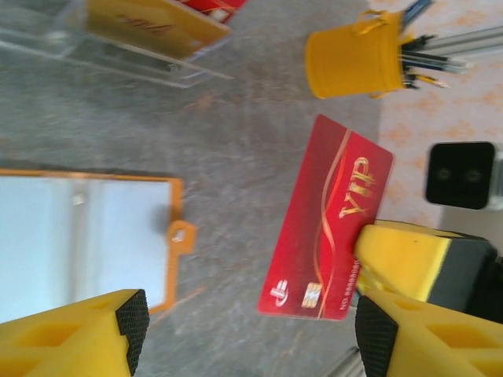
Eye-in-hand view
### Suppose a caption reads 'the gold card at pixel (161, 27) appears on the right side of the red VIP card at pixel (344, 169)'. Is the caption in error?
yes

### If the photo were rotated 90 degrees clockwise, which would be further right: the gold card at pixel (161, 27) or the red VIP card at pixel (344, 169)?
the gold card

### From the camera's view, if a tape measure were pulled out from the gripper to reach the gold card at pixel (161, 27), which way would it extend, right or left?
left

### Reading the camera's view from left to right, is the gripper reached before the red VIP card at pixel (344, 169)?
yes

